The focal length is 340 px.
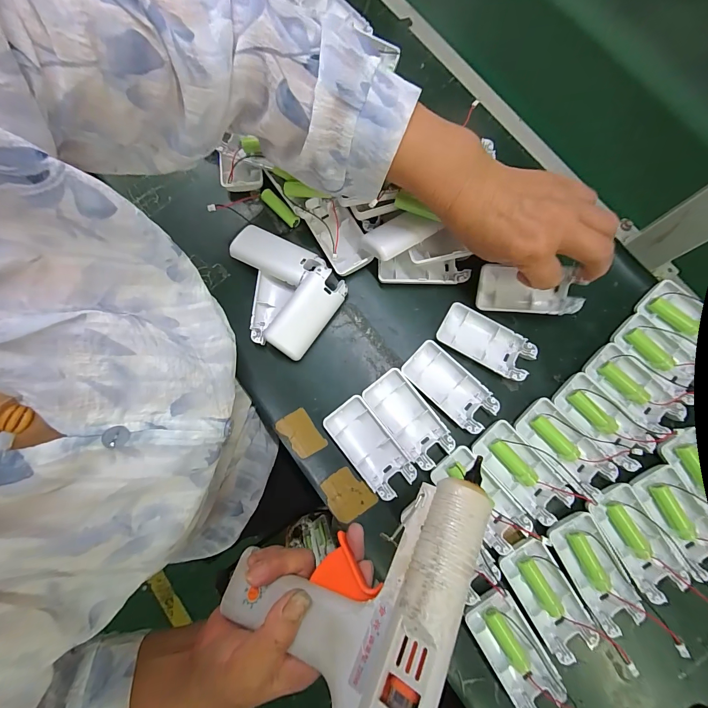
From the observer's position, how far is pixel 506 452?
0.318 m

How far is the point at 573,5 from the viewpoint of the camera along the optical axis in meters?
0.458

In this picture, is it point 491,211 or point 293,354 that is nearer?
point 491,211

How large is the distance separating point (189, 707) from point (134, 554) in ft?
0.385

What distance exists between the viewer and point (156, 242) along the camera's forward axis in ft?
0.690

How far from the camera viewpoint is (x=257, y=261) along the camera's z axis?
0.349 meters

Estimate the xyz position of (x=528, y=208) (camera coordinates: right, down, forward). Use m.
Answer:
(0.133, -0.111, 0.261)

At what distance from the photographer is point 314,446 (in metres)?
0.335

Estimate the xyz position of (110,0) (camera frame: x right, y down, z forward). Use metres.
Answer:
(-0.121, -0.176, 0.171)

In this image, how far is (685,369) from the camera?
336 millimetres

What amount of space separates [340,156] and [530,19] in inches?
17.29

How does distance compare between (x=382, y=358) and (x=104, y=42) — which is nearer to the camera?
(x=104, y=42)

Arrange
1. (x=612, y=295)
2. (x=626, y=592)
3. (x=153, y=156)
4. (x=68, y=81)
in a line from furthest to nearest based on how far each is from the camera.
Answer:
1. (x=612, y=295)
2. (x=626, y=592)
3. (x=153, y=156)
4. (x=68, y=81)

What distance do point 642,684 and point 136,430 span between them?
17.76 inches

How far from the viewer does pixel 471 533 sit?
0.732 feet

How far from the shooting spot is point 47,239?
0.175 metres

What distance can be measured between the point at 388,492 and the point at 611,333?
10.74 inches

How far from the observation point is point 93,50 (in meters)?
0.165

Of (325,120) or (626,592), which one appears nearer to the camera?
(325,120)

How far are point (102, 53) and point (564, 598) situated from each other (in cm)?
49.5

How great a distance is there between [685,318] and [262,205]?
0.454 metres

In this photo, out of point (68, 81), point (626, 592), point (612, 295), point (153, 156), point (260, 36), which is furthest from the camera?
point (612, 295)

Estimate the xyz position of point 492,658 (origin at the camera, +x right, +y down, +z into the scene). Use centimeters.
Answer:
(11.6, 25.5, 28.7)
